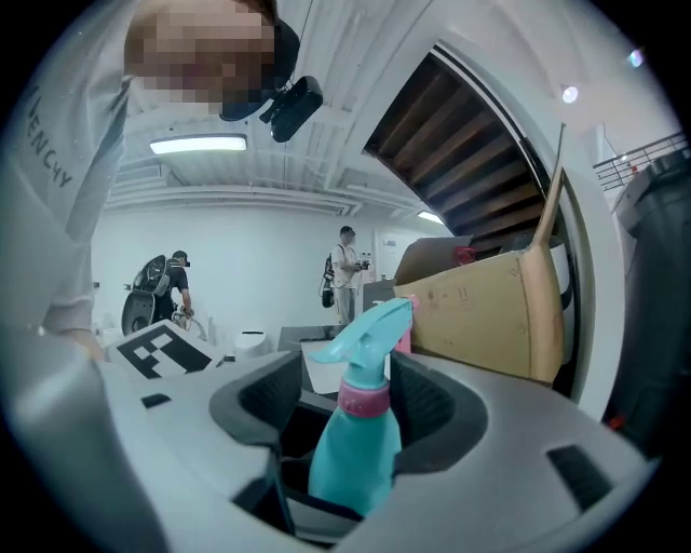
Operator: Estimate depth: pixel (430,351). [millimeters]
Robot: About 496 mm
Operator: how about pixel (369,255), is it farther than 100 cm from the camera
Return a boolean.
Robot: True
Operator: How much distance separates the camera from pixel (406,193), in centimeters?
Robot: About 260.7 cm
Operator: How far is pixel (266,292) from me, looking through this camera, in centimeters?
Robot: About 233.5 cm
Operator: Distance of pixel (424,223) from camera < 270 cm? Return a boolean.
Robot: False
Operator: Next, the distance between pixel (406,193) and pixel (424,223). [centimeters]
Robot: About 127.0 cm
